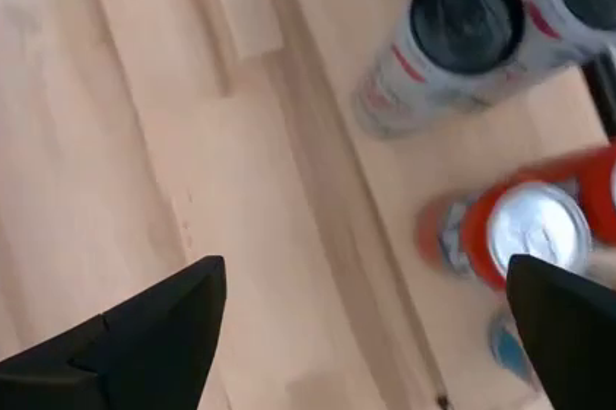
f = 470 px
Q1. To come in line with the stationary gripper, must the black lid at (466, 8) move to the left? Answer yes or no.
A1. yes

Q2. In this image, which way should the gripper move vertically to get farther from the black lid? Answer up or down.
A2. down

